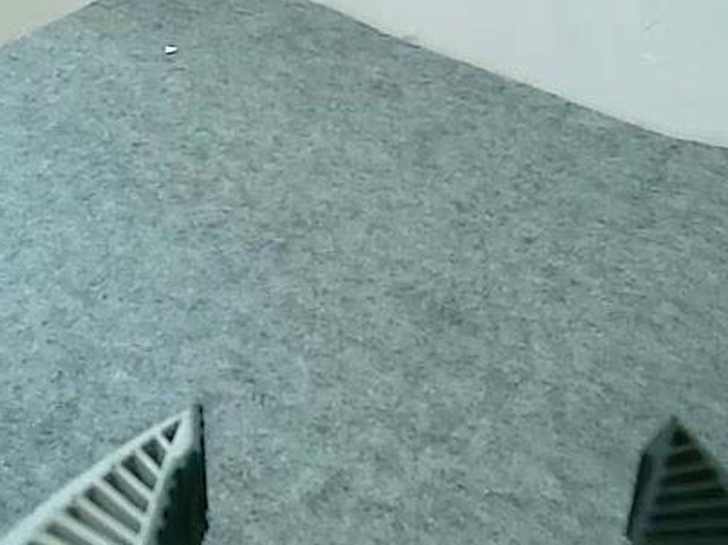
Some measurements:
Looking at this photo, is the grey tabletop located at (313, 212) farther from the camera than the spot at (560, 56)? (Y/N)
N
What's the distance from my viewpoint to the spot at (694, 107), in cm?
44.5 cm
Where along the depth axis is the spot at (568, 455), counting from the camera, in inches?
11.8 in
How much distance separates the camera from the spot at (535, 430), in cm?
30.6 cm
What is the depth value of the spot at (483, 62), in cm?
49.0 cm
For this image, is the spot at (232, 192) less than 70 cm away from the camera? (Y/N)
Y
